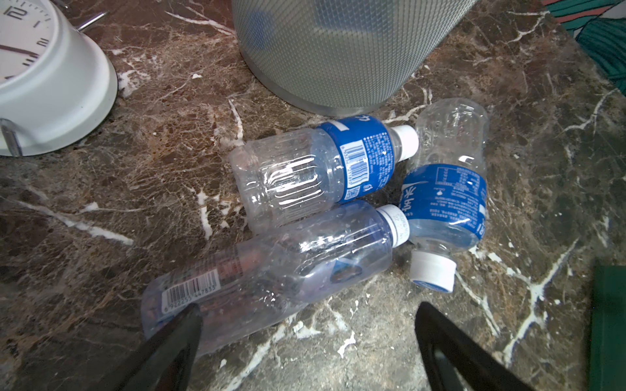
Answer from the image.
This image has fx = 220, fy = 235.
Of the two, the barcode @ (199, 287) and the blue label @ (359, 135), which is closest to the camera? the barcode
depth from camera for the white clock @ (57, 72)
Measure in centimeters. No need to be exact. 15 centimeters or so.
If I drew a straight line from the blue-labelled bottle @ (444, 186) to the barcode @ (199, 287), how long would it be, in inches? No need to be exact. Around 7 inches, point to point.
